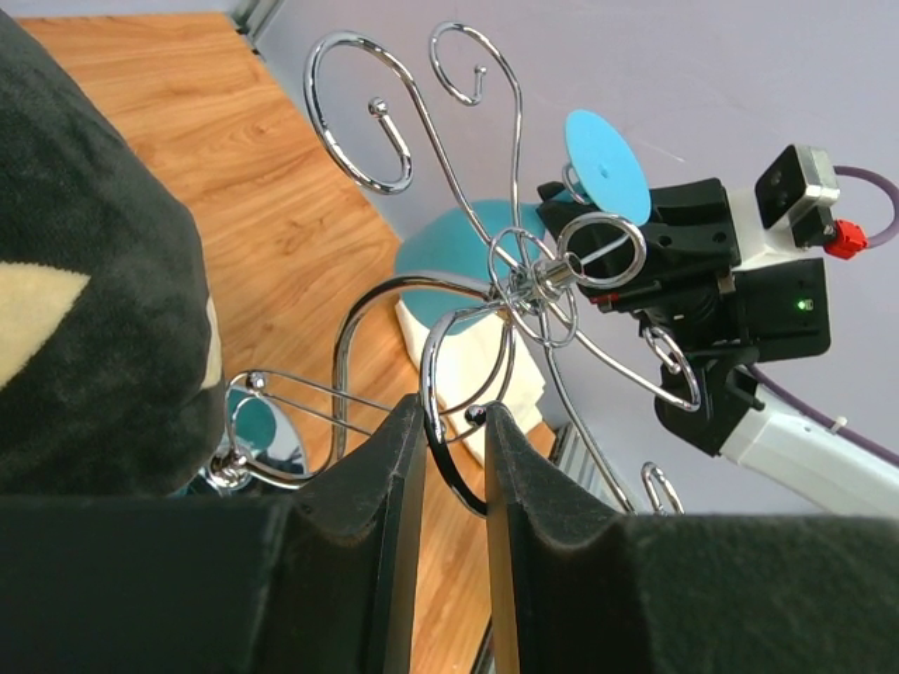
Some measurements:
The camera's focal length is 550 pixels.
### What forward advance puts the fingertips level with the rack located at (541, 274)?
Looks like 0.087 m.

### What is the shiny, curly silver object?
It is a metal rack or stand with curled hooks.

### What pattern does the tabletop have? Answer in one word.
Woodgrain

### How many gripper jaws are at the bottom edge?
There are two gripper jaws.

